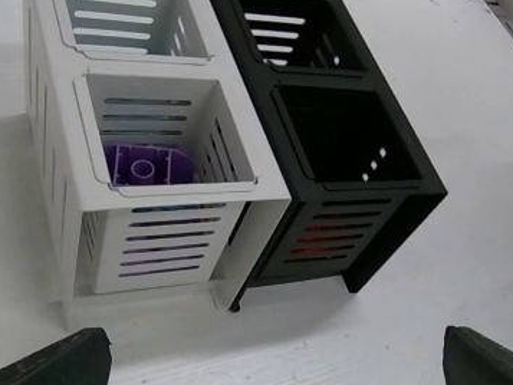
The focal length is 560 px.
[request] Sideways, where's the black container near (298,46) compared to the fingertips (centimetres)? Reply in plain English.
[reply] The left/right gap between the gripper fingers and the black container near (298,46) measures 1.0 cm to the right.
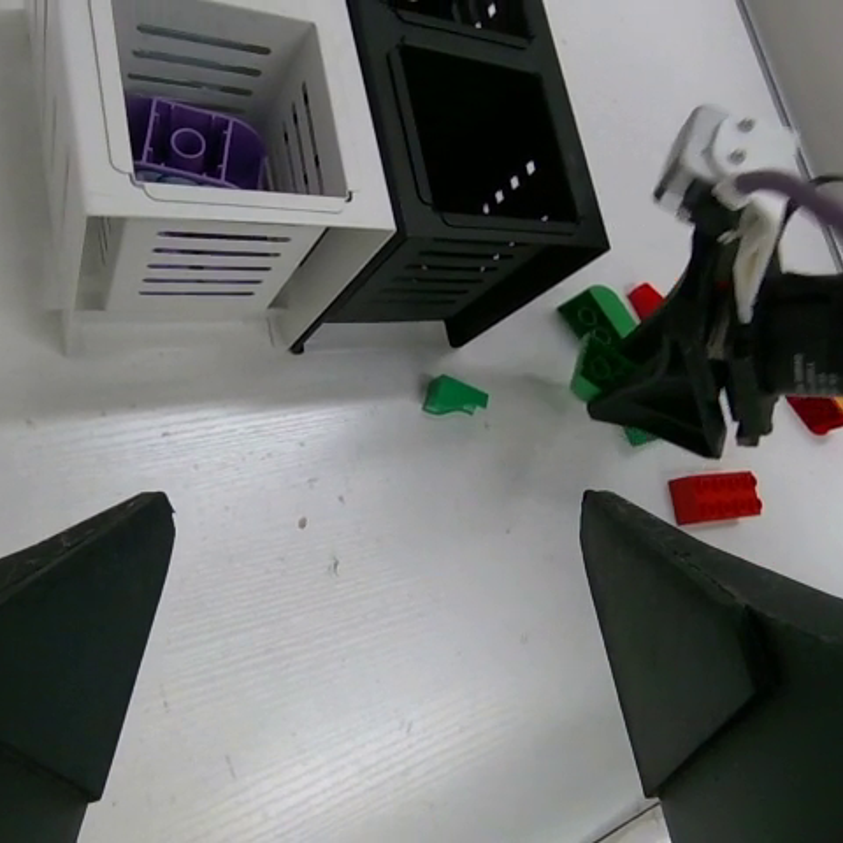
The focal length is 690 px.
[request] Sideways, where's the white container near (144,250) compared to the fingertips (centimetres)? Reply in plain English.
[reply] The left/right gap between the gripper fingers and the white container near (144,250) measures 8.8 cm to the left.
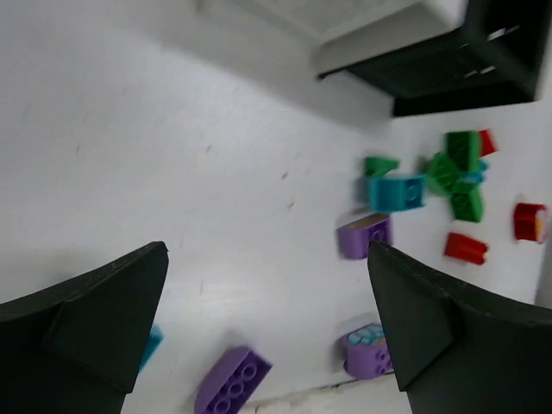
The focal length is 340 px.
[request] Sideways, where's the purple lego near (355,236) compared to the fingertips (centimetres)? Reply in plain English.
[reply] The left/right gap between the gripper fingers and the purple lego near (355,236) measures 8.0 cm to the right.
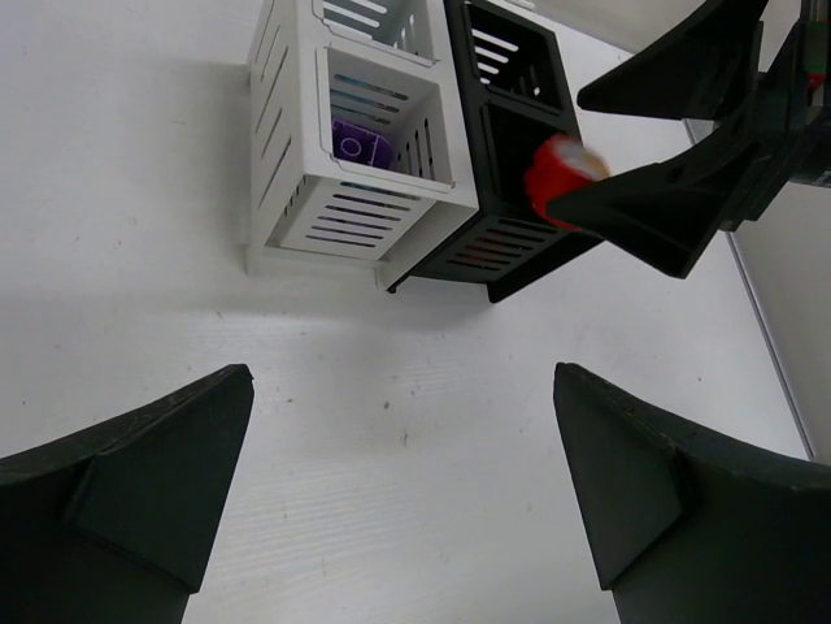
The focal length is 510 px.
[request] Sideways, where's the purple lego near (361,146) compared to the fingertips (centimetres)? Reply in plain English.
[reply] The left/right gap between the gripper fingers and the purple lego near (361,146) measures 3.2 cm to the left.
